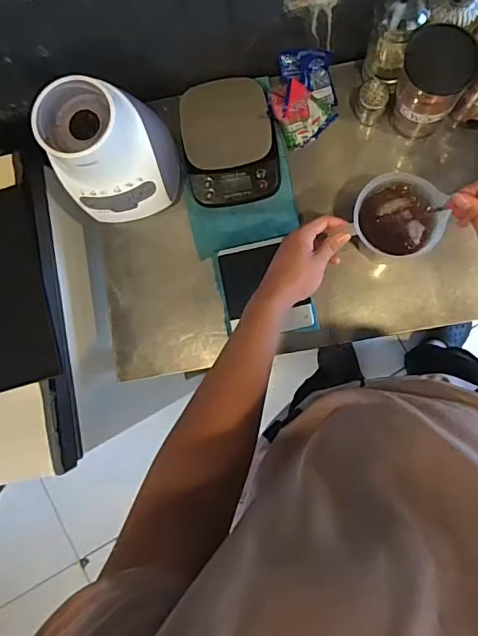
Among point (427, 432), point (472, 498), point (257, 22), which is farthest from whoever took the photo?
point (257, 22)

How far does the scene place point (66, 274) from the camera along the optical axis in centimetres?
83.7

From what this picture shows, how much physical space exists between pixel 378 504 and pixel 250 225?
542 millimetres

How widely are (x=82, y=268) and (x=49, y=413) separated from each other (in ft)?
0.89

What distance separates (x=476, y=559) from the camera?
0.814 ft

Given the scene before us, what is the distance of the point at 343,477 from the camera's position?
32.3 centimetres

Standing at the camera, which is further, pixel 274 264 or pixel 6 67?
pixel 6 67

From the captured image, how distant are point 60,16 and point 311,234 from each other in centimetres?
40.0

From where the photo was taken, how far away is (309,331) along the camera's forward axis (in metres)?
0.75

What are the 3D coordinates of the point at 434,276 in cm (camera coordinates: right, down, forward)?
(30.6, -6.6, 71.3)

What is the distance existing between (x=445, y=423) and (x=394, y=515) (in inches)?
4.19

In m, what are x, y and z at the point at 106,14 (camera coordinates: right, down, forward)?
(-0.163, -0.376, 0.562)

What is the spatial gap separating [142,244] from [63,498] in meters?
1.12

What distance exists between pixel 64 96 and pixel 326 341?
0.52 m

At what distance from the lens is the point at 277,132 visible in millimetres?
745

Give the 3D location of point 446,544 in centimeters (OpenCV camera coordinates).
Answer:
(11.0, 11.7, 25.7)

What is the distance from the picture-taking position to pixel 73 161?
65.6cm

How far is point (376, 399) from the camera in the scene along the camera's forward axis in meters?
0.41

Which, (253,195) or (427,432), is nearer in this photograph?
(427,432)

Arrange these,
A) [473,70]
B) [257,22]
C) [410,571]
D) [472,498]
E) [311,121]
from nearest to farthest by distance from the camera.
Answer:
[410,571], [472,498], [473,70], [257,22], [311,121]

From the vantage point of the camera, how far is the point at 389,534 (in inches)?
10.38

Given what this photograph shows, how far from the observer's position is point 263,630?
0.742 ft

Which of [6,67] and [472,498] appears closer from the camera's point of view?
[472,498]
